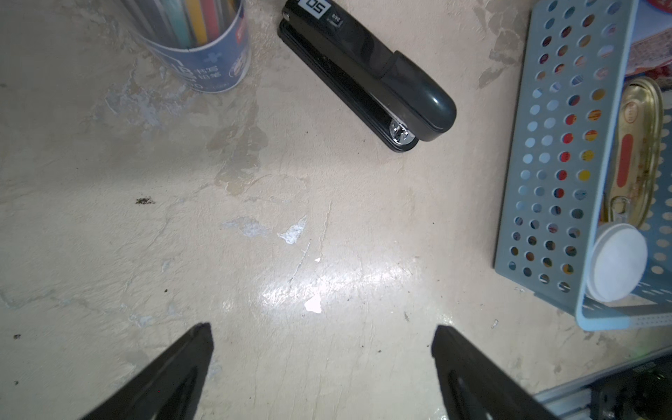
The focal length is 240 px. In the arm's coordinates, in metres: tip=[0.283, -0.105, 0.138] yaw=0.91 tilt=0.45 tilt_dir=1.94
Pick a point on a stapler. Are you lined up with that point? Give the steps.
Stapler: pixel (366, 73)
Spot straight below the gripper: (292, 251)
Offset right in the picture ≈ 0.050 m
Offset up in the picture ≈ 0.131 m
Picture right, in the arm's axes = (cos(yaw), sin(yaw)) = (cos(0.91), sin(0.91)) = (0.614, 0.790)
Picture up, in the arm's axes = (-sin(yaw), cos(yaw)) = (-0.790, 0.614)
Move = offset right × picture right + offset up × picture up = 0.050 × (0.614, 0.790) + 0.131 × (-0.790, 0.614) = (-0.073, 0.120) m
Goal = tip + move = (0.283, -0.105) + (-0.073, 0.120) = (0.210, 0.015) m
Distance to move = √((-0.073)² + 0.120²) = 0.140 m
Lined up (within 0.02 m)? 0.140 ≥ 0.02, so no
